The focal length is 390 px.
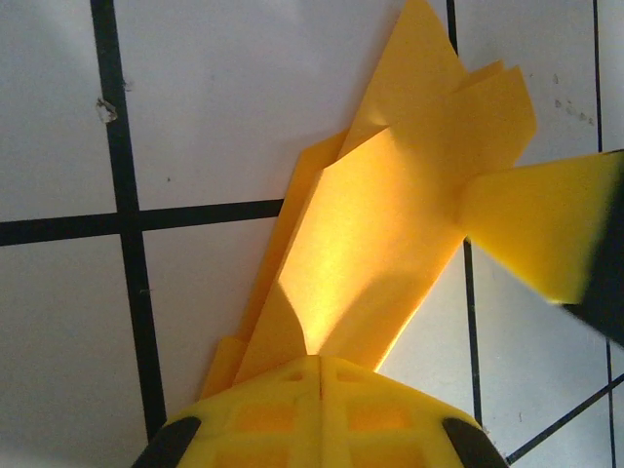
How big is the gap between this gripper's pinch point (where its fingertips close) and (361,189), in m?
0.048

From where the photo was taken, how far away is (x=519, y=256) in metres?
0.090

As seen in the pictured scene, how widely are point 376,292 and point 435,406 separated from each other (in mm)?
38

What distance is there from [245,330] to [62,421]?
37 mm

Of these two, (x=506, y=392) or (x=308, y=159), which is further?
(x=506, y=392)

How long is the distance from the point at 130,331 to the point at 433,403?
58mm

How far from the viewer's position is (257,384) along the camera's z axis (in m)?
0.076

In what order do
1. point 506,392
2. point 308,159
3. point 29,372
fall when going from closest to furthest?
point 29,372 → point 308,159 → point 506,392

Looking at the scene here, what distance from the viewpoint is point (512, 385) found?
0.141 meters

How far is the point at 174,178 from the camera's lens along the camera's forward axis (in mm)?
78

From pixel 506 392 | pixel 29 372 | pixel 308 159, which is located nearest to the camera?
pixel 29 372

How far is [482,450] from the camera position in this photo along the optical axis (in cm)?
5.6

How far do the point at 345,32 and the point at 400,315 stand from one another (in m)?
0.078

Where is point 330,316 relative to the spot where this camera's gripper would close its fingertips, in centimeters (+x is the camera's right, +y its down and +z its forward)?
(0.3, -1.4, 0.1)

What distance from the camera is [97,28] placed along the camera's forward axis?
70 mm

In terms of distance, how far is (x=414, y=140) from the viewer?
10.8cm

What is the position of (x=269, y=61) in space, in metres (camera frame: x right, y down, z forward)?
(-0.009, -0.040, 0.089)

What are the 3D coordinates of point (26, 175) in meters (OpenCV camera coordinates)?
(-0.049, -0.010, 0.065)

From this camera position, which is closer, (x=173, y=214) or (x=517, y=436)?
(x=173, y=214)

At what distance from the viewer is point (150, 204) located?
0.076 m

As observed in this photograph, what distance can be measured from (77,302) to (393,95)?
91 millimetres

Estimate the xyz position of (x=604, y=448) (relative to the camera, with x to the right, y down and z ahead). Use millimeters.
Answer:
(139, 100, 181)

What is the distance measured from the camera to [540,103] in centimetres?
14.8

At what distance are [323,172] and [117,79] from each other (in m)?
0.048

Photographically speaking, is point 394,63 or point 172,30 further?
point 394,63

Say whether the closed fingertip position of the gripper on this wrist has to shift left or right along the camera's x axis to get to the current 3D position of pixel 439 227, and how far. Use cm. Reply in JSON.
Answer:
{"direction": "right", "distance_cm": 3.7}

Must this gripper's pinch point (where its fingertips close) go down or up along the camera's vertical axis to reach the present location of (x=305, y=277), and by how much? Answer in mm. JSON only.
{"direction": "up", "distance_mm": 24}
